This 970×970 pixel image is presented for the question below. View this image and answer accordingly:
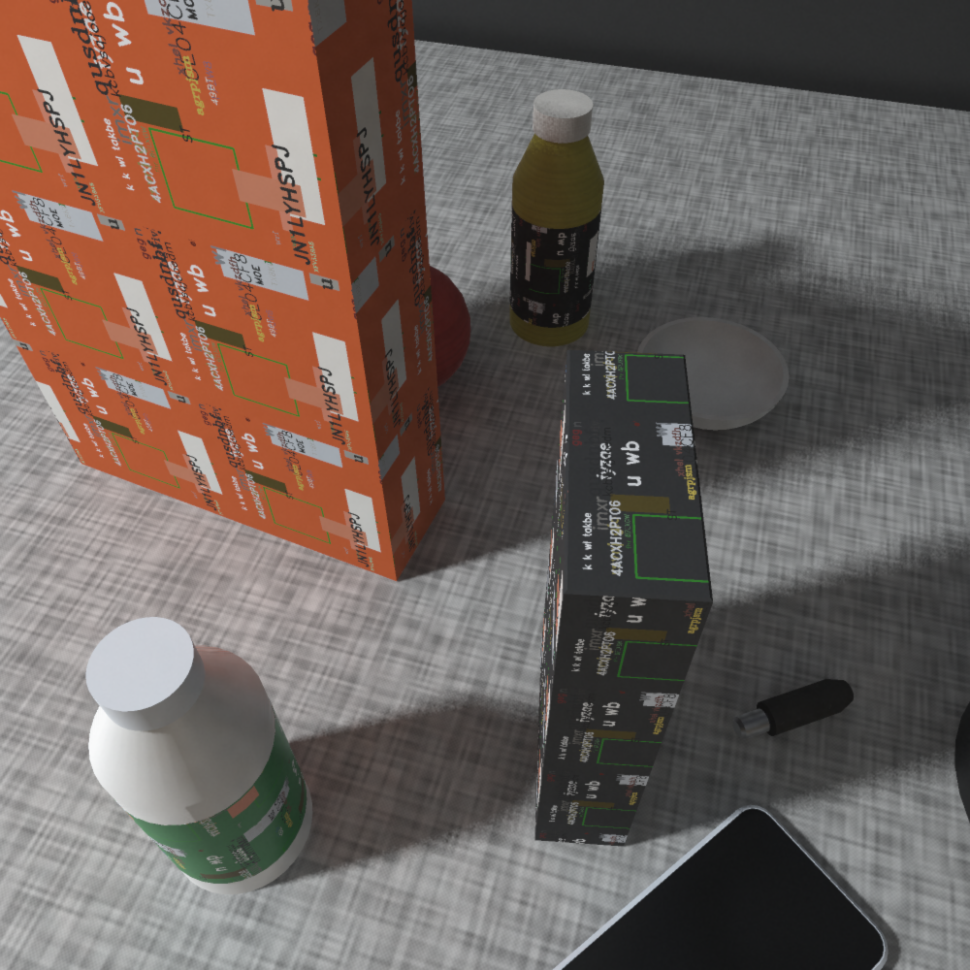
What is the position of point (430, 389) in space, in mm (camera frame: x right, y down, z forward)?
(-24, -42, 384)

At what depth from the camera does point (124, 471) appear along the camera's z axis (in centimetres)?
45.8

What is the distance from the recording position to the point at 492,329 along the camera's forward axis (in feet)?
1.78

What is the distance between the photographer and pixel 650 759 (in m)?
0.28

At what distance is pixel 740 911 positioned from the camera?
1.052 ft

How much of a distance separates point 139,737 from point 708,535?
28.8cm

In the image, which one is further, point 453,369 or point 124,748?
point 453,369

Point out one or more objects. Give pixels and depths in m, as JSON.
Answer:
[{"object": "bottle", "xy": [196, 756], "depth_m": 0.260}, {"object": "plug", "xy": [794, 708], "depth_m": 0.365}]

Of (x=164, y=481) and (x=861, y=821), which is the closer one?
(x=861, y=821)

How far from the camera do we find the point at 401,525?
404 mm

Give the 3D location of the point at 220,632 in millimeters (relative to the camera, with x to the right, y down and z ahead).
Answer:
(-123, 69, 406)

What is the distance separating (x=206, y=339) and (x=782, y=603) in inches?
11.23

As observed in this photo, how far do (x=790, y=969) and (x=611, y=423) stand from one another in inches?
8.42

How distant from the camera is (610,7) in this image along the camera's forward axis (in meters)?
0.75

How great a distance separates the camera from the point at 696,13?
28.94 inches

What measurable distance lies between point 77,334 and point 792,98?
0.61 meters

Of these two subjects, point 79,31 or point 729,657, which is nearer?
point 79,31

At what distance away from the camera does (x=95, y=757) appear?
268mm
